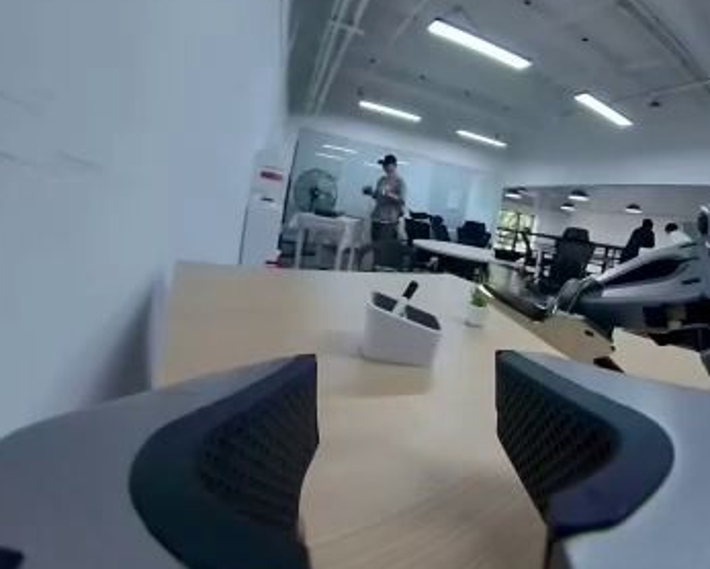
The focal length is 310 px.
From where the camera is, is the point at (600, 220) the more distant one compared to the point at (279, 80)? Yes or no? Yes.
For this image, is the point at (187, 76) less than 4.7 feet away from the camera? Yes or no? Yes.
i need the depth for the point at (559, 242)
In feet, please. The photo places the point at (559, 242) at a depth of 11.2 feet.
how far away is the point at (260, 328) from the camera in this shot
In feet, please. The depth of the point at (260, 328) is 1.8 feet.
